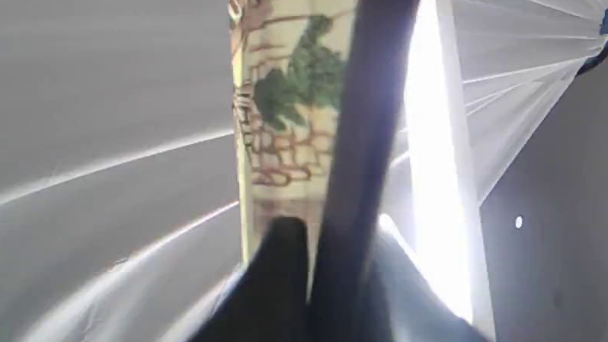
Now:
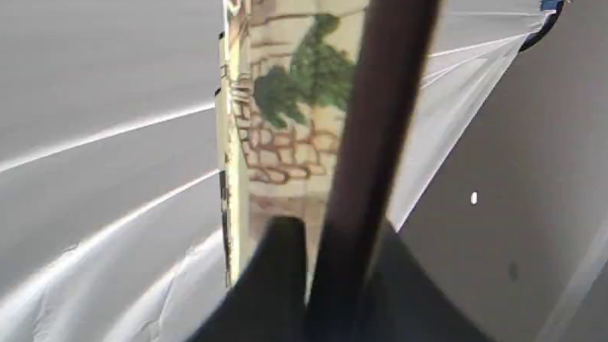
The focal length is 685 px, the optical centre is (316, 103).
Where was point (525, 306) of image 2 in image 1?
[571, 336]
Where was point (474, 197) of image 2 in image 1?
[519, 222]
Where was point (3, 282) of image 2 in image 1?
[55, 293]
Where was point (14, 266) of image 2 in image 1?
[65, 277]
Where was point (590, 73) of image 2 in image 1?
out of view
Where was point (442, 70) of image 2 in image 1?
[494, 93]
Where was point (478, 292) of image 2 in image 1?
[521, 319]
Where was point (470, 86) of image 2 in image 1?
[524, 110]
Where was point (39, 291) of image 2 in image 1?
[88, 303]
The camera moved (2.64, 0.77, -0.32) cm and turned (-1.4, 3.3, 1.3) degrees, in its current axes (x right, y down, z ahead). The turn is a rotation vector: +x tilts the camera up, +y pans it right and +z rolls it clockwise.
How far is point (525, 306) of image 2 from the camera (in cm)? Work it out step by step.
Same point in image 1: (571, 336)
Lens distortion: small
With the camera's turn undone = (571, 336) rotated by (1.4, -3.3, -1.3) degrees = (530, 308)
Parallax in x = 530 - 525 = 5 px, too small to triangulate
Depth ≈ 400.6 cm
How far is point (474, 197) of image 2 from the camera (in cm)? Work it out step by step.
Same point in image 1: (519, 222)
Lens distortion: small
With the camera's turn undone = (519, 222) rotated by (1.4, -3.3, -1.3) degrees = (478, 199)
Parallax in x = 478 - 474 = 4 px, too small to triangulate
Depth ≈ 438.1 cm
